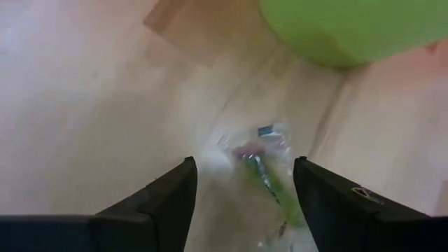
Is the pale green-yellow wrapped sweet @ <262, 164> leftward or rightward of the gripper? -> right
